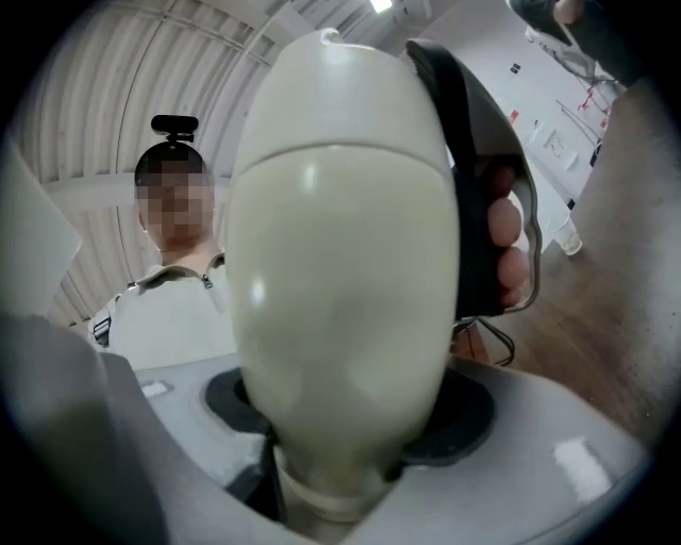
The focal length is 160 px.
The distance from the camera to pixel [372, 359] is 6.1 centimetres.
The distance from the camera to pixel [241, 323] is 7.0 centimetres.
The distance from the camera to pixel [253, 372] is 6.9 centimetres.
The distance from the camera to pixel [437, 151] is 6.8 centimetres.
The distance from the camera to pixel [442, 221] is 6.6 centimetres.
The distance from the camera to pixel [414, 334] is 6.4 centimetres.
